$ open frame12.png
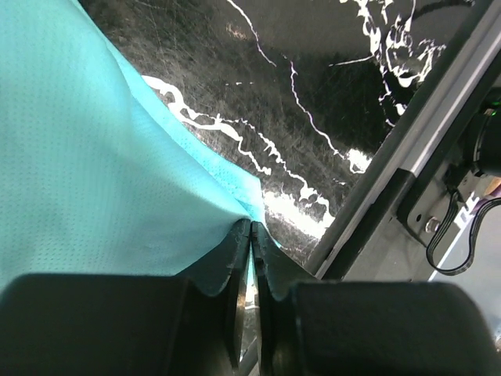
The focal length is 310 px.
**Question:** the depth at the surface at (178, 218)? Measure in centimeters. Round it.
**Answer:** 13

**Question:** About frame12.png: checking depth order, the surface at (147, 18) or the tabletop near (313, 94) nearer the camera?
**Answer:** surface at (147, 18)

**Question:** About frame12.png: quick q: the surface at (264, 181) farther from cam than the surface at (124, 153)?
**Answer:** Yes.

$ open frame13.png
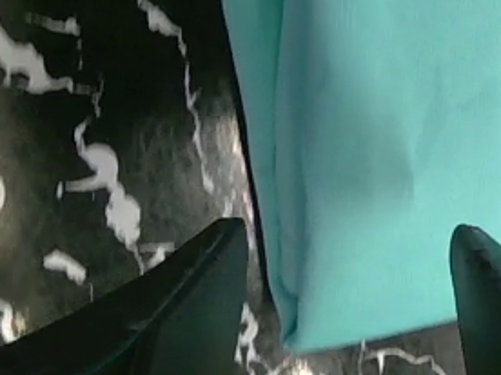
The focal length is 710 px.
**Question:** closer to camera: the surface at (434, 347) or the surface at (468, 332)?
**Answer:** surface at (468, 332)

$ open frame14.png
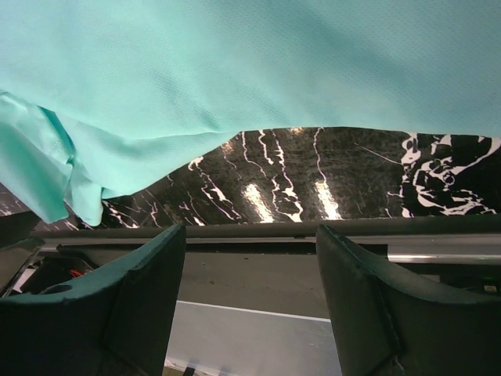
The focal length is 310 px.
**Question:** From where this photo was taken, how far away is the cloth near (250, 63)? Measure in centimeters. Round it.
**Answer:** 16

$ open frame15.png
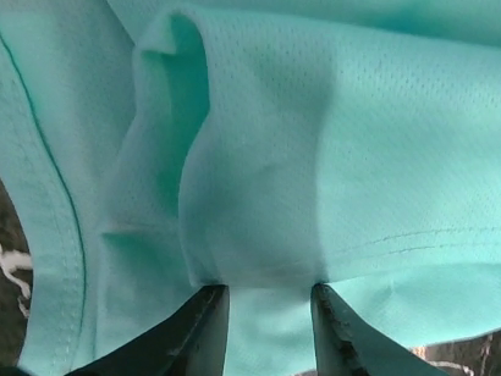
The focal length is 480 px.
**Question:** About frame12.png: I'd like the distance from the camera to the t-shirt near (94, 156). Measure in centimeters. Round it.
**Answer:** 10

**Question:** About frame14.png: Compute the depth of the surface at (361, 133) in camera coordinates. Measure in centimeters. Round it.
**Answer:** 19

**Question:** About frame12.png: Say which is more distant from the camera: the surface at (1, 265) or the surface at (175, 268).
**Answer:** surface at (175, 268)

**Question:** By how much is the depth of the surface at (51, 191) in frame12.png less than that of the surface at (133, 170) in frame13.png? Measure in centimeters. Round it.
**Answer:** 9

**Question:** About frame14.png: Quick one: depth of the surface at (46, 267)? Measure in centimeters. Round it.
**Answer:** 51

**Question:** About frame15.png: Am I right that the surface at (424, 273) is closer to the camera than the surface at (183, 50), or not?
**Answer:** No.

